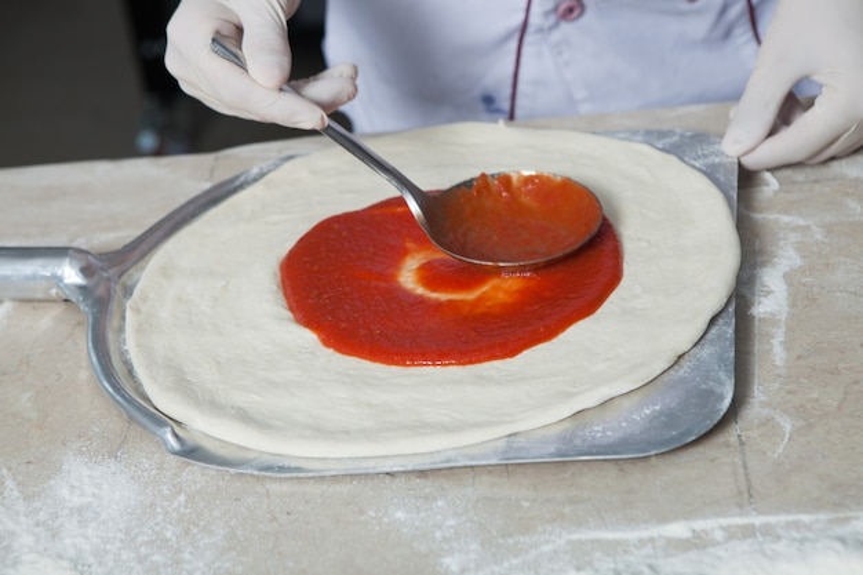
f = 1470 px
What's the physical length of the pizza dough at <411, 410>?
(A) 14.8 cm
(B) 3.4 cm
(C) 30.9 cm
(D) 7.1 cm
(C) 30.9 cm

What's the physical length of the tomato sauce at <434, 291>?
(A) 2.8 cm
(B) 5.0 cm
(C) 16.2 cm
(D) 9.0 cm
(C) 16.2 cm

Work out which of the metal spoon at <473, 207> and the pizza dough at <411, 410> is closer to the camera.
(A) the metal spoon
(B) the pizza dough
(B) the pizza dough

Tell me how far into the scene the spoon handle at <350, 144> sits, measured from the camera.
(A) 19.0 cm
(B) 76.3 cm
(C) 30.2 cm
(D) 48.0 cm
(B) 76.3 cm

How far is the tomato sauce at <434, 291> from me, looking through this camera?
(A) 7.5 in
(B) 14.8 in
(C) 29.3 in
(C) 29.3 in

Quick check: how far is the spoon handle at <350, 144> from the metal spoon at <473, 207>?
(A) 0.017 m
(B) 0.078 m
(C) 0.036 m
(B) 0.078 m

